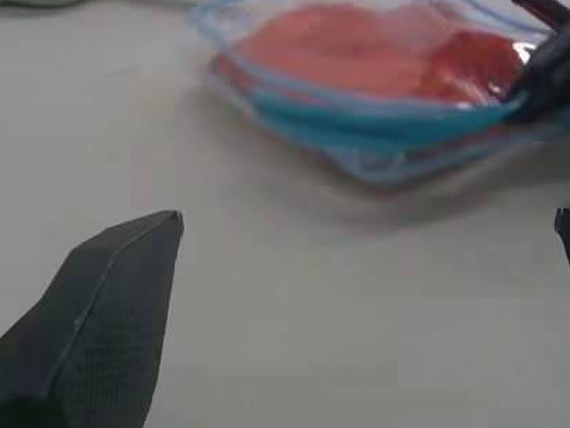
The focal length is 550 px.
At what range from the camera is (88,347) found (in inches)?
2.51

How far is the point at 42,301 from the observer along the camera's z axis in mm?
68

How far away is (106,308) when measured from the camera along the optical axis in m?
0.069

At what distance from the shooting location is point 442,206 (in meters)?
0.264

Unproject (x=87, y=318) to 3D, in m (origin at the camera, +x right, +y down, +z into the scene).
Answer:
(-0.022, 0.012, 0.064)

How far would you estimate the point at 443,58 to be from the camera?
0.987 ft

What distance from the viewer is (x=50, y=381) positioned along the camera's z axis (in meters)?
0.058

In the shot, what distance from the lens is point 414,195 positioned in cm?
26.9

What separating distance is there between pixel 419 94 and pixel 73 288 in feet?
0.779

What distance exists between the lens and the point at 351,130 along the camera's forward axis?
0.804ft

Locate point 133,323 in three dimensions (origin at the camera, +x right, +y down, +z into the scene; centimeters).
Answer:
(-2.0, 1.5, 7.6)

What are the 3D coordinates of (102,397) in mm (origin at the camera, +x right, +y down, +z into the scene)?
(-21, 22, 67)

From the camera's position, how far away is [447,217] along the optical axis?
258 mm
